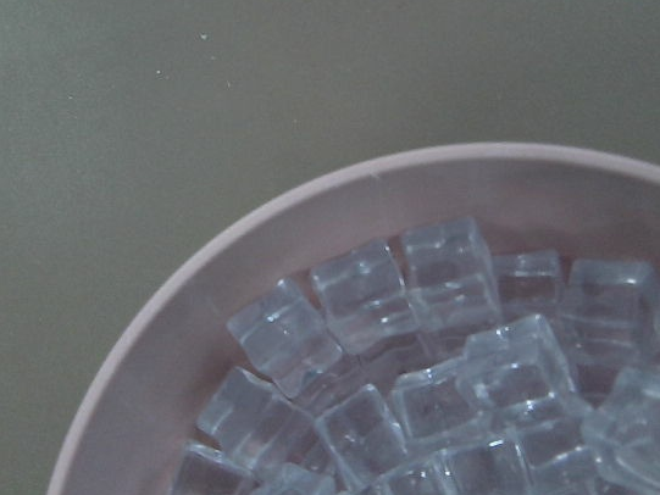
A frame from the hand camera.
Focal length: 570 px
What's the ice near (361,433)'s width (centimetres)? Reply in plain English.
I'd put it at 2 centimeters.
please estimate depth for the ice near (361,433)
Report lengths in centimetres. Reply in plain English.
I'd estimate 16 centimeters.
